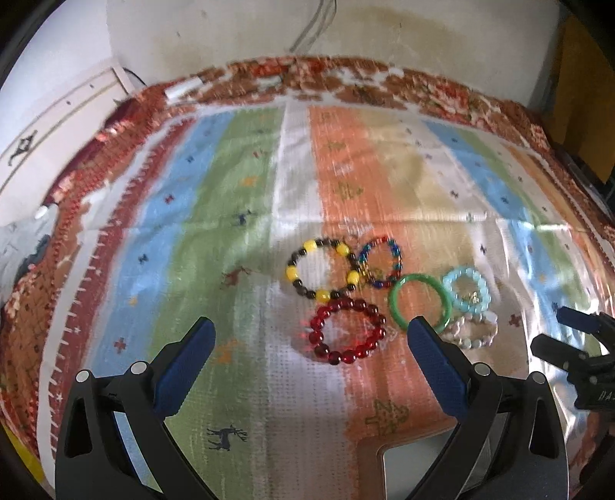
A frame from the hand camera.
How far from the camera would you say the spot at pixel (125, 265) is (millimetres)? Tell me briefly.
Its depth is about 242 mm.
How much larger is the depth of the spot at pixel (464, 176) than that of the spot at pixel (316, 256) (millimetres)? Tell me briefly.
Depth difference is 116 mm.
Depth of the spot at pixel (332, 162) from the viewer (millimetres)? Tell me briefly.
Somewhere near 375 mm.
